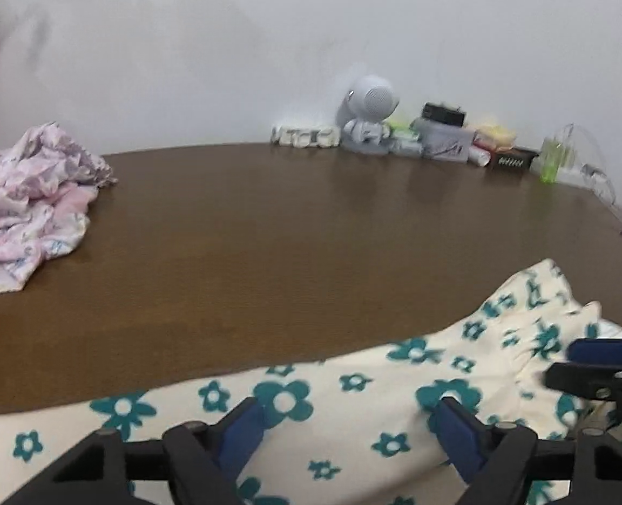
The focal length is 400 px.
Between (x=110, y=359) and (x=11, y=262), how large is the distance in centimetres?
15.1

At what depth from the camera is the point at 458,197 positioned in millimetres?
497

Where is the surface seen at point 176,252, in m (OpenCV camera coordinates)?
(-0.104, -0.002, 0.300)

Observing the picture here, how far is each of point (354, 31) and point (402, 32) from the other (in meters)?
0.093

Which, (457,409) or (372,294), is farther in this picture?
(372,294)

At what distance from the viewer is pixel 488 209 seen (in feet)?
1.566

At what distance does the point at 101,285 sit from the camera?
254 mm

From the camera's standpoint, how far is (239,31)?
22.18 inches

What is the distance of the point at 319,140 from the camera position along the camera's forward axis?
64.7 centimetres

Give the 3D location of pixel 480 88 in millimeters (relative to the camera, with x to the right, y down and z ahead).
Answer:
(338, -354, 733)

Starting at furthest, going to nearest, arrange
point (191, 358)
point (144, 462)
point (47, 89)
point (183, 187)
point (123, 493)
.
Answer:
1. point (47, 89)
2. point (183, 187)
3. point (191, 358)
4. point (144, 462)
5. point (123, 493)

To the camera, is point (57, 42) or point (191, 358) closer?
point (191, 358)

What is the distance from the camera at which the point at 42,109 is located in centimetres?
50.3

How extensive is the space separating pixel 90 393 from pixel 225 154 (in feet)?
1.484

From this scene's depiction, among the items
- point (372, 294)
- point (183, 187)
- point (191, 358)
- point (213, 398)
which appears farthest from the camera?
point (183, 187)

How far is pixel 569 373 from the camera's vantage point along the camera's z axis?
155 mm

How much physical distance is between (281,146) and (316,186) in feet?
0.669

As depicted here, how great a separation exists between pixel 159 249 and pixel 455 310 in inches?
9.01

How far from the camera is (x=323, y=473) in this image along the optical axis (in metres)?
0.136

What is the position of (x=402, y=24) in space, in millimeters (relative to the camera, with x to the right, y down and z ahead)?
(151, -421, 630)

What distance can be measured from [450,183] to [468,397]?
44.6 cm

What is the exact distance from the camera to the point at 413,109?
0.719 meters

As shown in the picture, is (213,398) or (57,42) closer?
(213,398)
